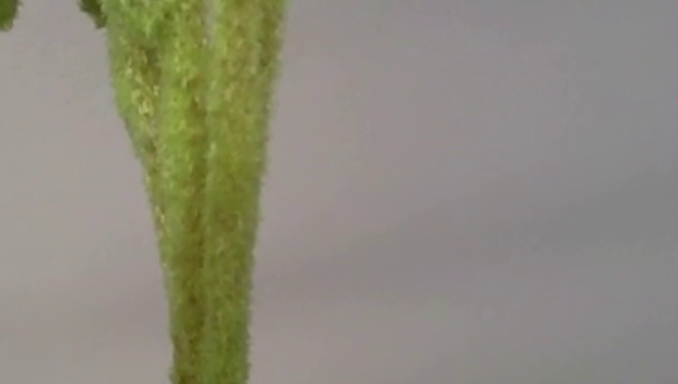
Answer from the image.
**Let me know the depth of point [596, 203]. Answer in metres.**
~0.495 m

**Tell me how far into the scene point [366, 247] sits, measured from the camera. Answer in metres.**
~0.471 m

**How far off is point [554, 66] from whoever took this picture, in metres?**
~0.484 m

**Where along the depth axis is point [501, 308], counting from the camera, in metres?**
~0.489 m

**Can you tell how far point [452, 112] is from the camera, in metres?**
~0.474 m

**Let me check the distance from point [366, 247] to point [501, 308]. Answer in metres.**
~0.090 m

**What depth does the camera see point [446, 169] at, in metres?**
~0.476 m

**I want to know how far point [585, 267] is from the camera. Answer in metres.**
~0.497 m

